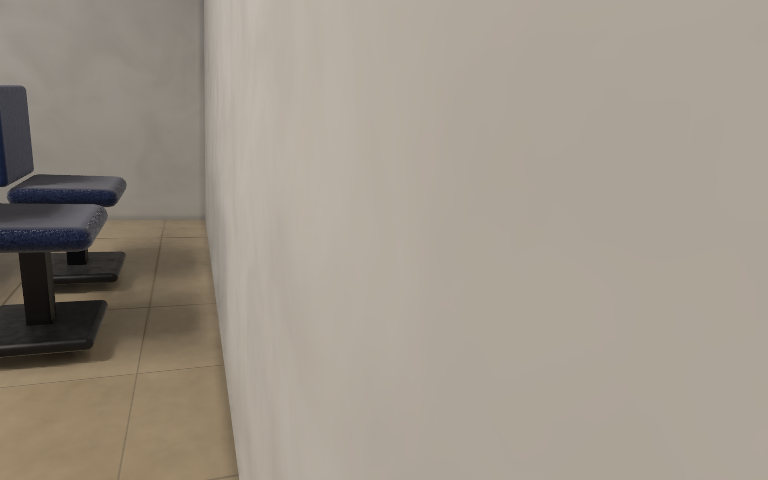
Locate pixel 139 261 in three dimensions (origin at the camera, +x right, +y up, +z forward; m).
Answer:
(-1.441, -0.127, 2.894)

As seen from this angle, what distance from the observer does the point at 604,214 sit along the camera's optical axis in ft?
0.478

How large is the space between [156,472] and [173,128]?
2.921m

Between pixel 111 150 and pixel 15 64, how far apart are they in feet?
2.469

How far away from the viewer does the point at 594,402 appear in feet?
0.494

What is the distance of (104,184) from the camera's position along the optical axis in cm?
239.5

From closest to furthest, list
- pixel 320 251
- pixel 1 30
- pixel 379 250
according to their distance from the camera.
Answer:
pixel 379 250 < pixel 320 251 < pixel 1 30

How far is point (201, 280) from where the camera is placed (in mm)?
2694

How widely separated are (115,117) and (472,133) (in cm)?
393.3

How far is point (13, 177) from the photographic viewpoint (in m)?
2.206

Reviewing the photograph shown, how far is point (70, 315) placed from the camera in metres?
1.949

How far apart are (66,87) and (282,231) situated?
3.547 m

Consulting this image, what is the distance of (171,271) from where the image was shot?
109.62 inches

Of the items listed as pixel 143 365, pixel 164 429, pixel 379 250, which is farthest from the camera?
pixel 143 365

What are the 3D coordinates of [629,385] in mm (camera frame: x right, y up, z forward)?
(69, -41, 138)

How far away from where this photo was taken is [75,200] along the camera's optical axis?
223.9 cm

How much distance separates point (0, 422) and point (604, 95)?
1.887 metres

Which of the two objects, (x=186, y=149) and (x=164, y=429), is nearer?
(x=164, y=429)

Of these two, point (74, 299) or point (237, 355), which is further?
point (74, 299)

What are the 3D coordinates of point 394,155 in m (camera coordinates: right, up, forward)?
(0.006, 0.051, 0.294)

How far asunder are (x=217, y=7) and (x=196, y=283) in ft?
4.564

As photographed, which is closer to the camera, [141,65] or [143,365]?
[143,365]

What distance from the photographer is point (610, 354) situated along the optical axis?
144mm
